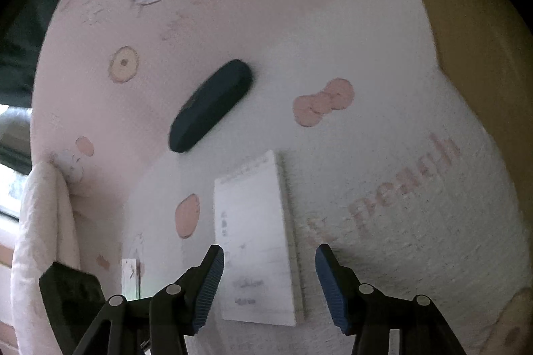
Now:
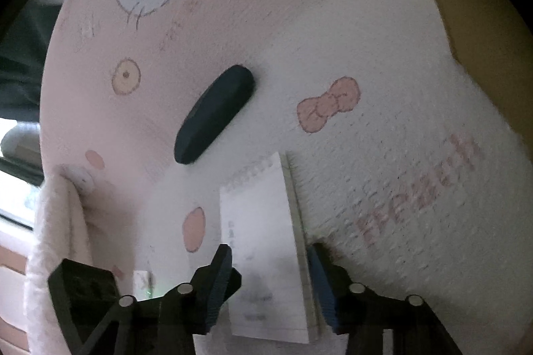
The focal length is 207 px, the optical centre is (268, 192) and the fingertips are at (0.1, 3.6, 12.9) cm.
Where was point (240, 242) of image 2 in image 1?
[233, 232]
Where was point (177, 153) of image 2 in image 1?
[171, 142]
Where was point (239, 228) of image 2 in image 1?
[232, 218]
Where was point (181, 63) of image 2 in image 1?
[181, 54]
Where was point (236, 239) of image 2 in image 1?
[229, 228]
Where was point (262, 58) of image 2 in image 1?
[262, 55]
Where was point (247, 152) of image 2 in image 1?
[243, 142]
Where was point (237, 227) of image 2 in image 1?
[230, 218]
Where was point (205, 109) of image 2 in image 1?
[202, 100]
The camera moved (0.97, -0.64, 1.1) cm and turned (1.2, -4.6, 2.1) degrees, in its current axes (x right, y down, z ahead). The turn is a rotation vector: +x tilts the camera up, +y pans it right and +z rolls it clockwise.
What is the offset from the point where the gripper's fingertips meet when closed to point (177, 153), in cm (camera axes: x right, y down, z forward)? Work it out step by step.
In image 1: (171, 142)
Lens distortion: too large to triangulate
Depth ≈ 25.2 cm
Right of the camera ≈ -12.0 cm
Down from the camera ≈ -5.2 cm
Offset = (right, down, depth) − fingertips = (-12.0, -5.2, 25.2) − (0.1, 3.6, 12.9) = (-12.1, -8.8, 12.3) cm
Between the fingers? no
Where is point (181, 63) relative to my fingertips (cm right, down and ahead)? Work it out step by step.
In image 1: (181, 54)
Lens distortion: too large to triangulate
Depth ≈ 22.7 cm
Right of the camera ≈ -12.1 cm
Down from the camera ≈ -18.0 cm
Offset = (right, down, depth) − fingertips = (-12.1, -18.0, 22.7) − (0.1, 3.6, 12.9) = (-12.2, -21.6, 9.8) cm
Between the fingers? no
